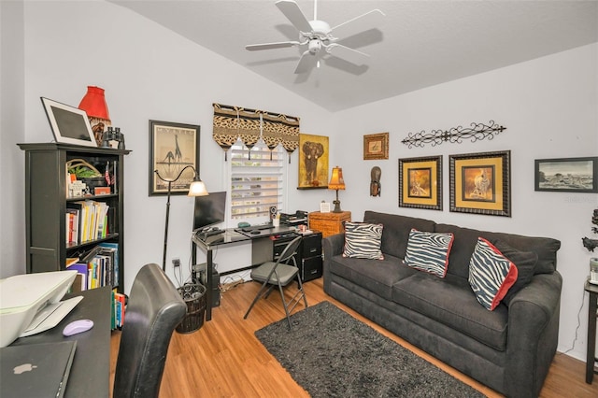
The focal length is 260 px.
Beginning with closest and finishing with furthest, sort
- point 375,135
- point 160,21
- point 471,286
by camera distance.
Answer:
point 471,286
point 160,21
point 375,135

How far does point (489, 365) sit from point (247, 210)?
2.99 m

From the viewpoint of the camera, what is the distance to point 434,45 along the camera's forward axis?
250cm

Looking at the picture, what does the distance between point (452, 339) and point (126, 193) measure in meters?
3.39

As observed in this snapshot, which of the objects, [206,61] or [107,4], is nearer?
[107,4]

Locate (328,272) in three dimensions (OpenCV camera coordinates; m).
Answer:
(0.37, 0.91, 3.27)

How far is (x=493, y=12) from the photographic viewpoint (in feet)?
6.59

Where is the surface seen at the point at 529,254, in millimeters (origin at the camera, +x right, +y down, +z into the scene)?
(1811, 437, 2061)

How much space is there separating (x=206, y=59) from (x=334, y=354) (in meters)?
3.56

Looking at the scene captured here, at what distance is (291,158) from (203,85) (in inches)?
62.0

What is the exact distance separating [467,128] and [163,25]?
365 centimetres

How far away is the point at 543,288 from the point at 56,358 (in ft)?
9.06

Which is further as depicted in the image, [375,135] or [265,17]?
[375,135]

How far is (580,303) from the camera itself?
228cm

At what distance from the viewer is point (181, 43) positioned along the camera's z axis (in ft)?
10.2

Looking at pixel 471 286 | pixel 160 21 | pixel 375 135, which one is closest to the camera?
pixel 471 286

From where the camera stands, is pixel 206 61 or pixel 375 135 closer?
pixel 206 61

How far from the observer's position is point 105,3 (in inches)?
104

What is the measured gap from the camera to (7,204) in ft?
6.51

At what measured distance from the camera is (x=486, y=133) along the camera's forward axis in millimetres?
2824

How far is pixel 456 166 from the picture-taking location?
3.07 metres

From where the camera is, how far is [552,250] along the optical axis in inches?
86.7

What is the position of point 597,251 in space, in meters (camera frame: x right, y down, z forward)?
(2.49, 0.44, 2.19)
